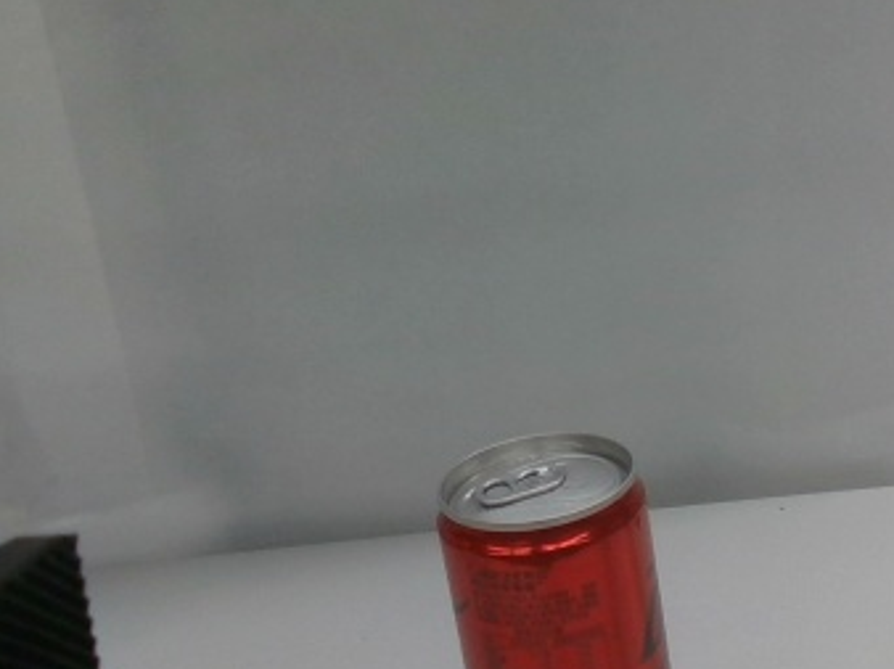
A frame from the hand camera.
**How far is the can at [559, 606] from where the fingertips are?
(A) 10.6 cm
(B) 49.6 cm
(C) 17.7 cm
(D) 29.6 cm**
(C) 17.7 cm

